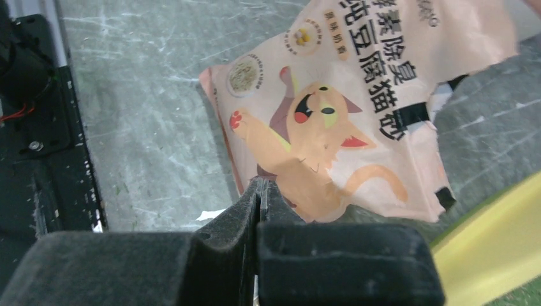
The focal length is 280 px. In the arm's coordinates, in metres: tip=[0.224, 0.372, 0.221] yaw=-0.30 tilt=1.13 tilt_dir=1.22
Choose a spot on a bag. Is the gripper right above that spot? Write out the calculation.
Bag: pixel (323, 104)
Going straight down, the gripper lands at: (255, 208)
Gap right in the image ≈ 0.064 m
Gap up in the image ≈ 0.096 m
Image right, in the arm's axes = (cos(yaw), sin(yaw)) = (cos(-0.30), sin(-0.30)) = (0.955, -0.296)
Image up, in the arm's axes = (-sin(yaw), cos(yaw)) = (0.296, 0.955)
Move = gap right × image right + gap up × image up = 0.064 × (0.955, -0.296) + 0.096 × (0.296, 0.955) = (0.090, 0.073) m
Target = tip + move = (0.224, 0.372) + (0.090, 0.073) = (0.314, 0.445) m
Length of the move = √(0.090² + 0.073²) = 0.116 m
Lined up (within 0.02 m)? 0.116 ≥ 0.02, so no
